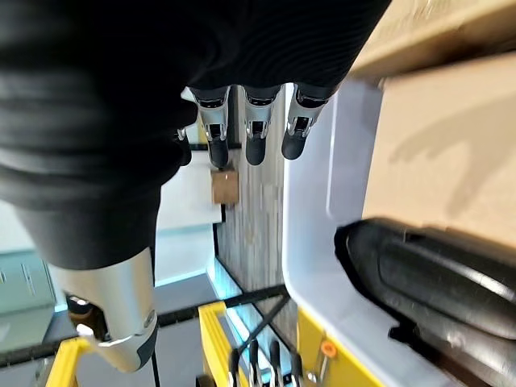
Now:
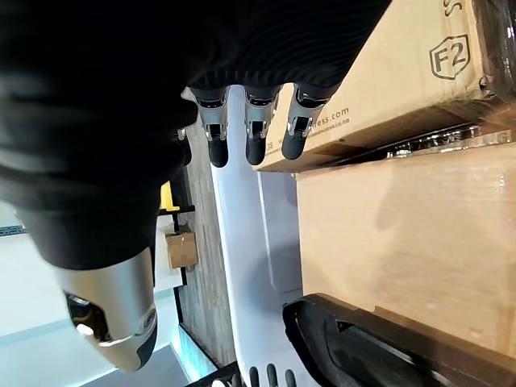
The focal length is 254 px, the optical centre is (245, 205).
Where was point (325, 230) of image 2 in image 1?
[405, 148]
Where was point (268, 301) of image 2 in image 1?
[320, 223]
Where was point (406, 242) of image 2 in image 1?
[508, 155]
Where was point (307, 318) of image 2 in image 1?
[360, 241]
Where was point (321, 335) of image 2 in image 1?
[374, 255]
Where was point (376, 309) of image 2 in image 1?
[447, 229]
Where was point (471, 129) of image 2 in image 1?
out of view
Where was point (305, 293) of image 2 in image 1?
[364, 216]
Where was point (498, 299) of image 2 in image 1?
out of view
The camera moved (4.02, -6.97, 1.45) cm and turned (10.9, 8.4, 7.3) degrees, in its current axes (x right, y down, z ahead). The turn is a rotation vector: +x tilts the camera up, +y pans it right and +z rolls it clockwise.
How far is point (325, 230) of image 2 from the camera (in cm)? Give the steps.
Match in image 1: (405, 148)
Lens distortion: small
Corrected for the turn = (405, 148) rotated by (-10.9, -8.4, -7.3) degrees = (349, 184)
Shift in y = 184 - 230 = -46 px
Pixels from centre = 184 - 205 = -21 px
Depth = (focal length * move down - pixels from centre * move ahead) / shift = (254 * (-6.97) - (-21) * 1.45) / (-46) = (-1770.38 - (-30.45)) / (-46) = -1739.93 / (-46) = 37.8 cm
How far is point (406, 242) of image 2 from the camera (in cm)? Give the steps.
Match in image 1: (508, 155)
Lens distortion: small
Corrected for the turn = (508, 155) rotated by (-10.9, -8.4, -7.3) degrees = (431, 181)
Shift in y = 181 - 242 = -61 px
Pixels from centre = 181 - 205 = -24 px
Depth = (focal length * move down - pixels from centre * move ahead) / shift = (254 * (-6.97) - (-24) * 1.45) / (-61) = (-1770.38 - (-34.8)) / (-61) = -1735.58 / (-61) = 28.5 cm
